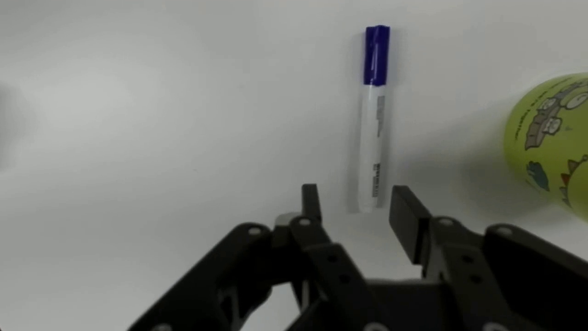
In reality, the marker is 1.6 centimetres wide.
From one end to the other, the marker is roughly 13.6 centimetres.
